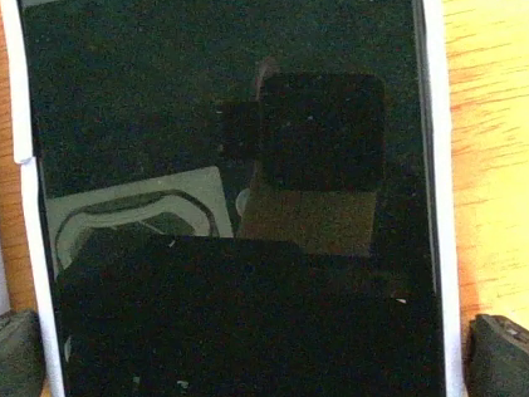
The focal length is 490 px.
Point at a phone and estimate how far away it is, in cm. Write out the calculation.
Position in the image: (228, 72)
Edges: (21, 181), (449, 160)
Size in pixels = √((449 - 21)² + (181 - 160)²) = 429 px
Physical size ≈ 7.9 cm
Depth = focal length × physical size / size in pixels = 490 × 7.9 / 429 = 9.0 cm
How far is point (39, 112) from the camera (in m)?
0.092
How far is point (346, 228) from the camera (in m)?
0.089
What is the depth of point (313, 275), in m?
0.090
